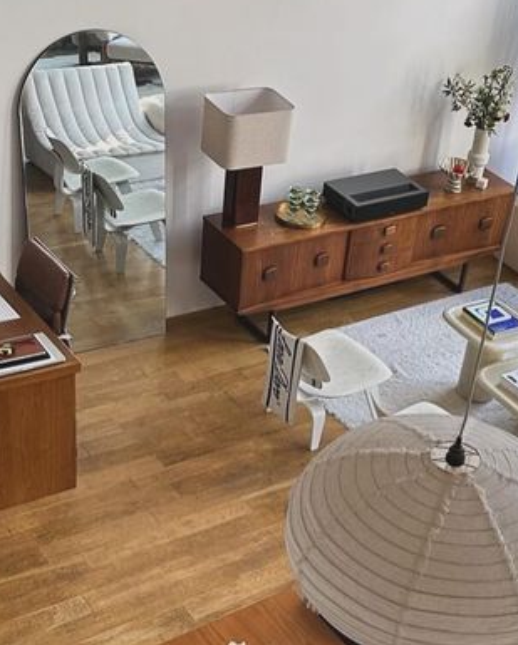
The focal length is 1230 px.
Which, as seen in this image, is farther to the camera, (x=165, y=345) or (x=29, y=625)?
(x=165, y=345)

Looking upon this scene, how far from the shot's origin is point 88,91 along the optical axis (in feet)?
20.9

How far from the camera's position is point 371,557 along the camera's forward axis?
7.15 feet

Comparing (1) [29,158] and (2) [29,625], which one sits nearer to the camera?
(2) [29,625]

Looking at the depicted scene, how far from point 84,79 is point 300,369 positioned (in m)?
1.78

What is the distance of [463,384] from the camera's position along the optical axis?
22.7ft

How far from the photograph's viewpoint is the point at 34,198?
21.3 ft

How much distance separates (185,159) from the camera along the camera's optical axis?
6.92 meters

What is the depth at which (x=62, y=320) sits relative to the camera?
20.2ft

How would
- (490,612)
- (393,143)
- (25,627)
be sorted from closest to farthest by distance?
(490,612) < (25,627) < (393,143)

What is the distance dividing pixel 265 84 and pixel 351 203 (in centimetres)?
81

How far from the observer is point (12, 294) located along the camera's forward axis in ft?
20.1

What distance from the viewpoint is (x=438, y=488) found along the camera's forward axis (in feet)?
7.16

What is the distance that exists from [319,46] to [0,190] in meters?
1.98

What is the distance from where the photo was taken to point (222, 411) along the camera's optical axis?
6.60 meters

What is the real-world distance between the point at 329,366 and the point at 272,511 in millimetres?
874

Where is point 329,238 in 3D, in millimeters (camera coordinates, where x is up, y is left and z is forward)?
(471, -408, 7128)

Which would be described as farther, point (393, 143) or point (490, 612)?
point (393, 143)

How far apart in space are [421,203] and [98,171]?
1984mm

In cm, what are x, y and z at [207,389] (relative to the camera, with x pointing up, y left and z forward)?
(-37, 28, 676)

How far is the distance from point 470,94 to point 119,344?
8.64 feet

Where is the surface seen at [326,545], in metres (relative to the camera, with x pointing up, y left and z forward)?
(-0.41, -0.12, 2.25)

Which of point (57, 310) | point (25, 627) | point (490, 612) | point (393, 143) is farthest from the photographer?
point (393, 143)
